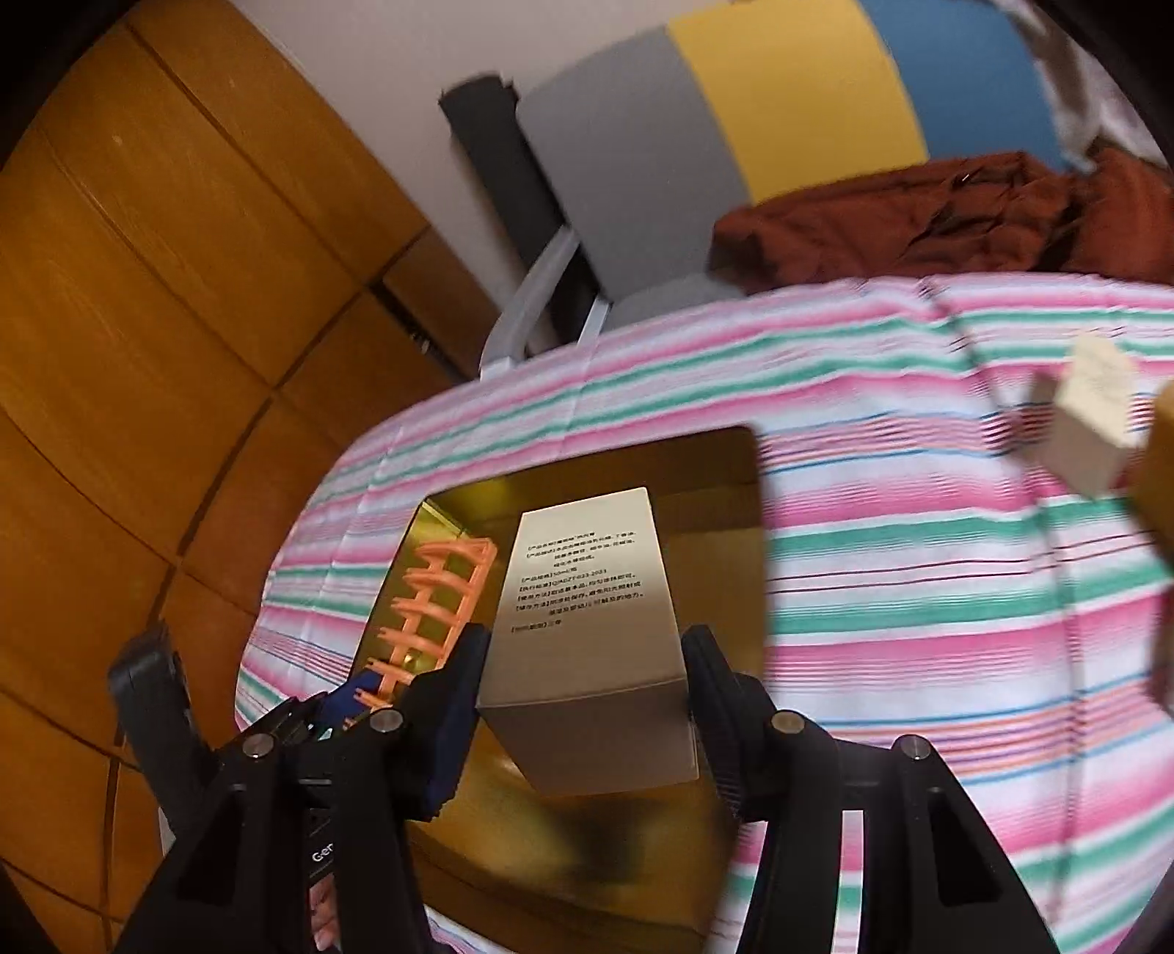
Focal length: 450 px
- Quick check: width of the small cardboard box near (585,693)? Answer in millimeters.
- It measures about 48 millimeters.
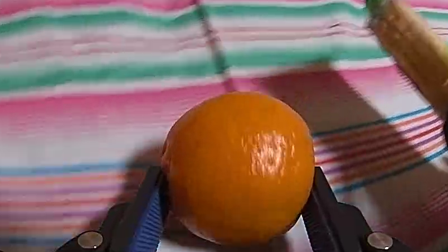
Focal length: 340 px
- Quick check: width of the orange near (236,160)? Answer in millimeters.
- It measures about 45 millimeters.
